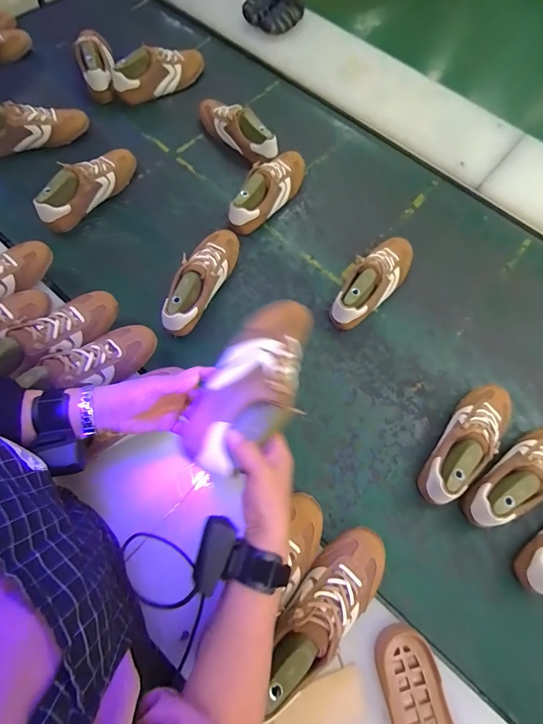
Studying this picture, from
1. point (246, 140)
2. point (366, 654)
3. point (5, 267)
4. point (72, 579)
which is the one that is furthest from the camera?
point (246, 140)

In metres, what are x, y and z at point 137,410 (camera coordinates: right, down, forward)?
(-0.156, 0.057, 0.436)

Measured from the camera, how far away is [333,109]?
3.374 ft

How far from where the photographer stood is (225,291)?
79.7 centimetres

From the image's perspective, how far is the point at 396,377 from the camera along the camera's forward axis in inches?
29.30

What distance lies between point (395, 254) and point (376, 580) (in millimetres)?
602

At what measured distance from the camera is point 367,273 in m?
0.727

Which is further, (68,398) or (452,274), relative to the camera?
(452,274)

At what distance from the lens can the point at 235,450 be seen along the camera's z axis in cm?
40.8

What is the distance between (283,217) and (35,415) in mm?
681

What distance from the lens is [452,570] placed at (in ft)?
2.080

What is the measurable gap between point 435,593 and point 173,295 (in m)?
0.682

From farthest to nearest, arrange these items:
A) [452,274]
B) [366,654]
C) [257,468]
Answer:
[452,274], [366,654], [257,468]

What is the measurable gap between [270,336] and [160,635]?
0.437 m

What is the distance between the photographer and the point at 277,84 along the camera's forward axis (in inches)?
41.60

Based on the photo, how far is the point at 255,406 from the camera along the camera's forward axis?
0.438 metres

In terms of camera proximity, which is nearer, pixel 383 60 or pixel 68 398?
pixel 68 398

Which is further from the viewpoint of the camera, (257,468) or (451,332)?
(451,332)

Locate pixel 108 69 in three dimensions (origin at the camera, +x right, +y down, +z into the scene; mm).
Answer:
(-416, -747, 955)

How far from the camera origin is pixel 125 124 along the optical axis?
1.002 m

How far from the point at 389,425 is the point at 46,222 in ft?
2.692

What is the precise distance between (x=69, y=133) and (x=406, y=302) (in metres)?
0.912

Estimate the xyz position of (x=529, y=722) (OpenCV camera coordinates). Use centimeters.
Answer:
(38.2, 53.4, 55.3)
